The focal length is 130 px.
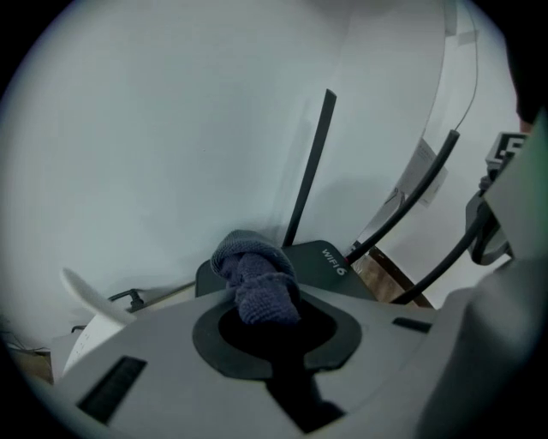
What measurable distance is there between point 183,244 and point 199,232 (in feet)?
0.09

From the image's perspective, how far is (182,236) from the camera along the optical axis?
14.2cm

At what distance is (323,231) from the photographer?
17.7 cm

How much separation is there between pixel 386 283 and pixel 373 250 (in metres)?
0.23

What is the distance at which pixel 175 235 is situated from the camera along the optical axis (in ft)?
0.44

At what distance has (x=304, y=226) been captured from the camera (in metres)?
0.18

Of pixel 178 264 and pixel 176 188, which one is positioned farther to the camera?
pixel 178 264

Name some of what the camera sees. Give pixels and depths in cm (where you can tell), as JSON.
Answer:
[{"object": "black router", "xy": [324, 258], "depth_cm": 15.4}, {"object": "cloth", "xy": [254, 277]}]

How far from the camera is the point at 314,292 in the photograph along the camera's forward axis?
0.284 feet

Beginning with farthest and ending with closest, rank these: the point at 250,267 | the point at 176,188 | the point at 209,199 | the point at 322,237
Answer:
1. the point at 322,237
2. the point at 209,199
3. the point at 176,188
4. the point at 250,267

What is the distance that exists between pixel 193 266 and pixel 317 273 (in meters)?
0.18

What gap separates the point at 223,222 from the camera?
17.1 centimetres

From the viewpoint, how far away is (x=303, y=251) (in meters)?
0.16

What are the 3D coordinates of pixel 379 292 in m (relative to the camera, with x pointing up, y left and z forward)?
(-0.429, -0.617, 0.568)

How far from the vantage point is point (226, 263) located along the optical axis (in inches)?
3.46

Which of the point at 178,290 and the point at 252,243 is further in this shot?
the point at 178,290

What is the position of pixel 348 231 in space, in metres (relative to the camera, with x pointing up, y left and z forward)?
(-0.016, -0.098, 0.154)

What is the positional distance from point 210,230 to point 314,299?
148mm
